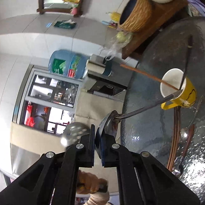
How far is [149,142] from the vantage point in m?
0.338

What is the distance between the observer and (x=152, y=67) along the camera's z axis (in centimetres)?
41.0

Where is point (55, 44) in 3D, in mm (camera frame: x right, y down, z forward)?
(-476, -601, 783)

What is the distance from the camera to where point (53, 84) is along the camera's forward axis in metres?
1.208

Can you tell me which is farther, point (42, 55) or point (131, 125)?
point (42, 55)

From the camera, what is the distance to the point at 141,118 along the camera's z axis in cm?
42.7

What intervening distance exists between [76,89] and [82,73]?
1.026ft

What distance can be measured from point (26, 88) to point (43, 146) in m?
0.756

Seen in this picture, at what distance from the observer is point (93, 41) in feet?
2.497

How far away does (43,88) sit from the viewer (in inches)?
45.79

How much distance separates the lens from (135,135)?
43.4 cm

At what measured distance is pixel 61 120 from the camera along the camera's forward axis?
121.9 cm

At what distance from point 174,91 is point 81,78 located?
3.719 ft

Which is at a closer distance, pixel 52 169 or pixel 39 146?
pixel 52 169

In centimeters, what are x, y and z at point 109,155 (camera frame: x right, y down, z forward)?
(0.6, 4.5, 7.5)

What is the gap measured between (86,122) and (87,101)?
0.853 feet

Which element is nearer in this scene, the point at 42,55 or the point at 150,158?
the point at 150,158
